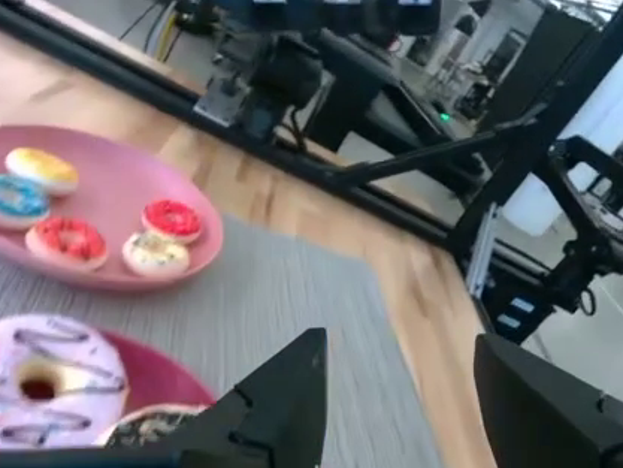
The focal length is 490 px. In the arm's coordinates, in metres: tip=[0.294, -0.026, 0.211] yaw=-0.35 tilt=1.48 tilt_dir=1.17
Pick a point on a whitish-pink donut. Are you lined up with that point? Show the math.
Whitish-pink donut: at (24, 385)
Where the gripper would land if lowered vertically: below the image
Error right in the image ≈ -0.109 m
Error up in the image ≈ 0.090 m
Image right, in the arm's axes = (cos(yaw), sin(yaw)) = (cos(-0.35), sin(-0.35)) = (0.939, -0.343)
Image up, in the arm's axes = (-sin(yaw), cos(yaw)) = (0.343, 0.939)
Move = error right × image right + error up × image up = -0.109 × (0.939, -0.343) + 0.090 × (0.343, 0.939) = (-0.071, 0.122) m
Target = tip + move = (0.294, -0.026) + (-0.071, 0.122) = (0.223, 0.096) m
Distance to move = √((-0.071)² + 0.122²) = 0.141 m
Lined up (within 0.02 m)? 0.141 ≥ 0.02, so no
